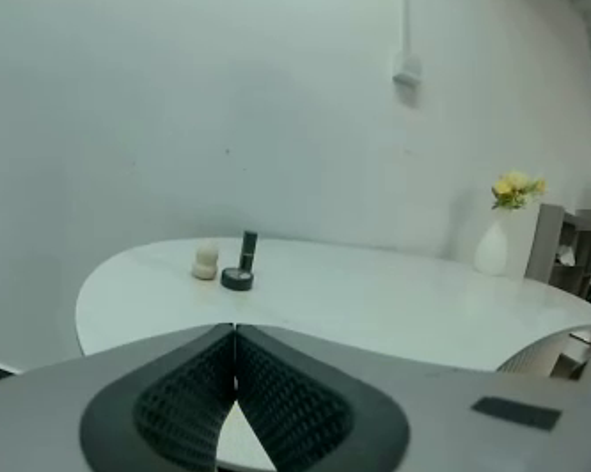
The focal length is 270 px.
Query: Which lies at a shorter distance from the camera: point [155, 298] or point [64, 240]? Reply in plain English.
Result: The nearer one is point [155, 298].
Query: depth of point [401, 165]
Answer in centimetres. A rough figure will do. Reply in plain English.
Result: 84cm, roughly.
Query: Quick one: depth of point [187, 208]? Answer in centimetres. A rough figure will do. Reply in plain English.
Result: Its depth is about 67cm.
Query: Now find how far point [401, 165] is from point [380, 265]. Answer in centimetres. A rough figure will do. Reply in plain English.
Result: I get 35cm.
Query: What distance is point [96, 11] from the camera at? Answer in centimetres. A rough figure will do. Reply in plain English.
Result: About 44cm from the camera.
